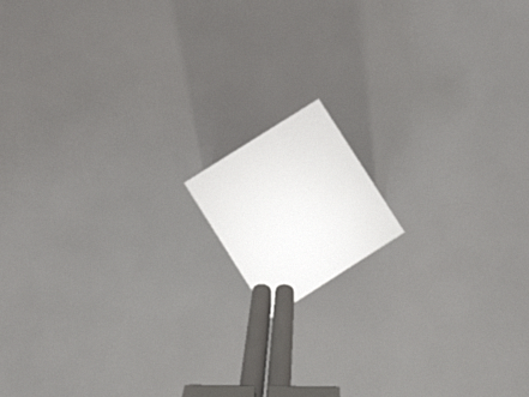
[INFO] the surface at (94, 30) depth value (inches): 9.7
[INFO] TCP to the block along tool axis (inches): 1.7
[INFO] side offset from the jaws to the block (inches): right 0.2
